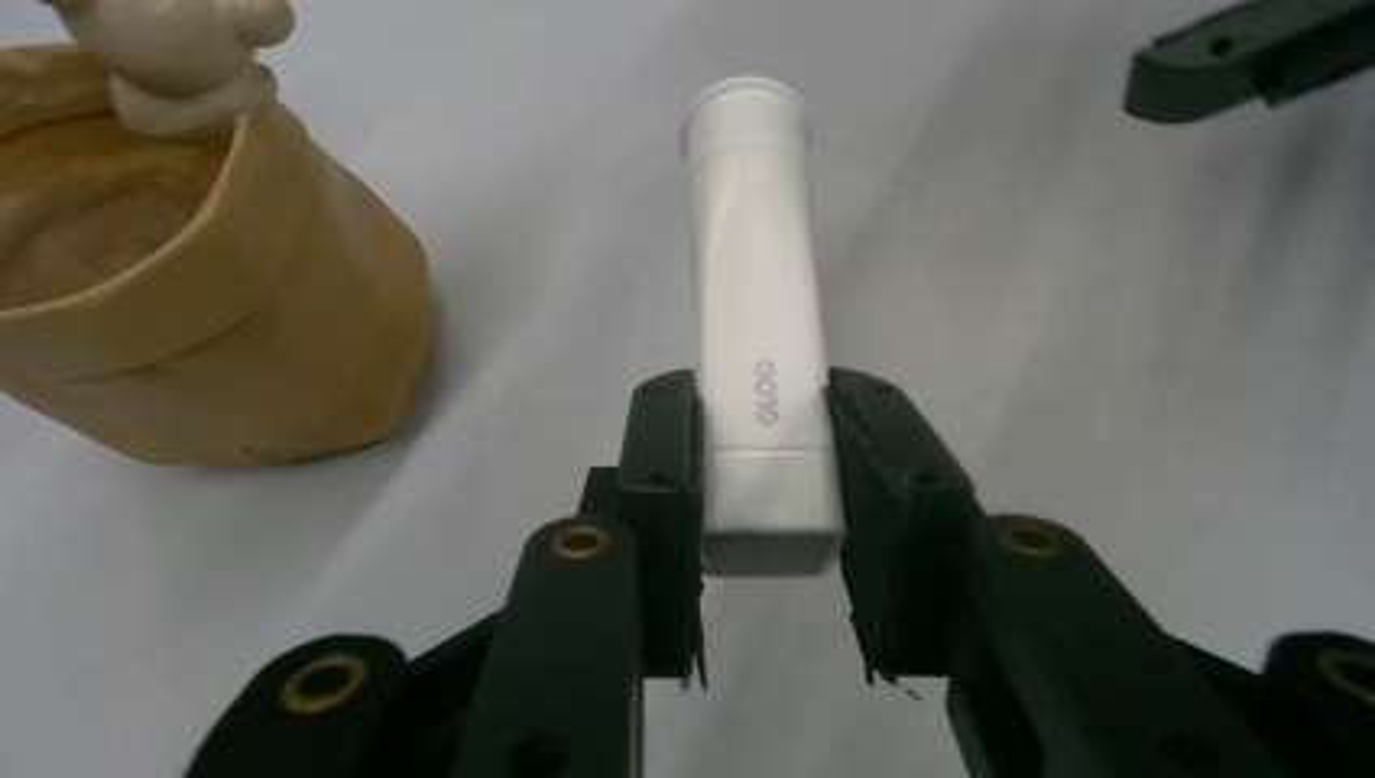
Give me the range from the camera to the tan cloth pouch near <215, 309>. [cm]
That's 12.3 centimeters.
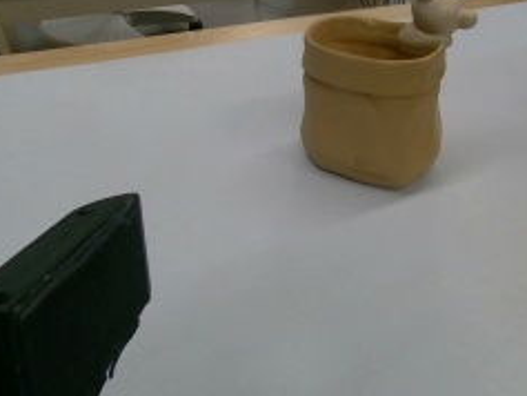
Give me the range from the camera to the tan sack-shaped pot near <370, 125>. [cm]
That's 25.5 centimeters.
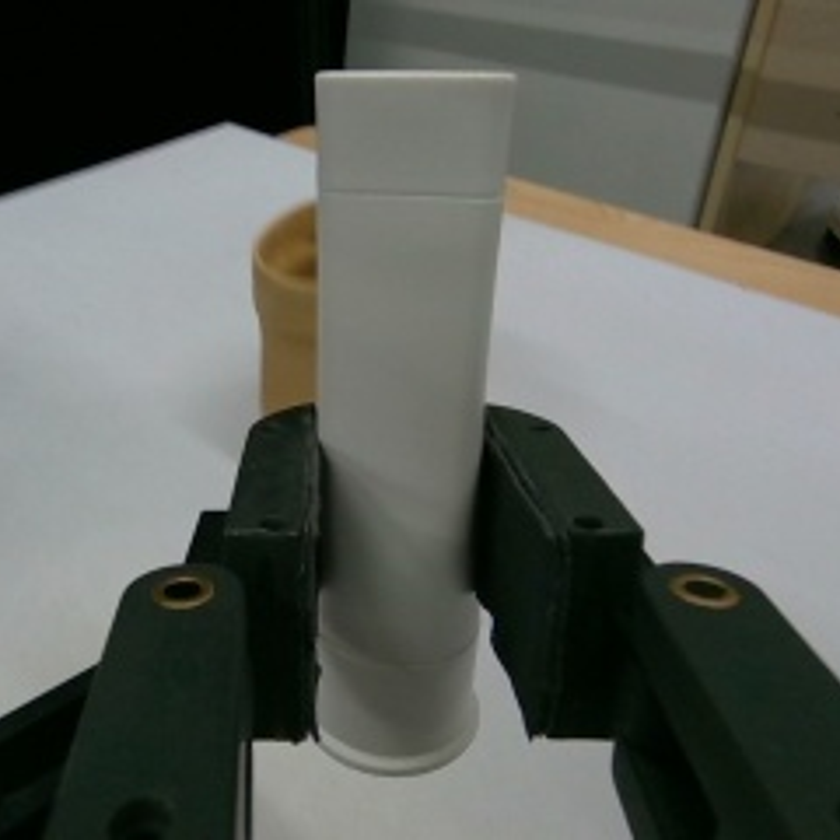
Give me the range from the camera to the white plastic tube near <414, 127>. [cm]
That's 7.4 centimeters.
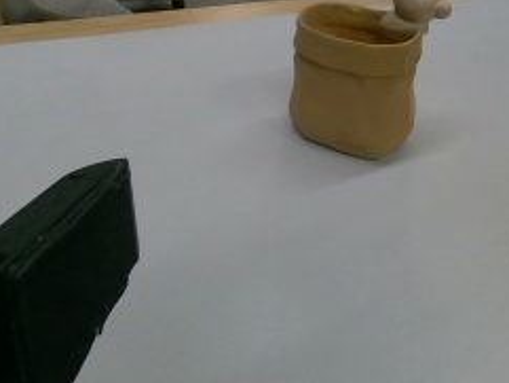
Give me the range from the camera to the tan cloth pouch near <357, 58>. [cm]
That's 25.5 centimeters.
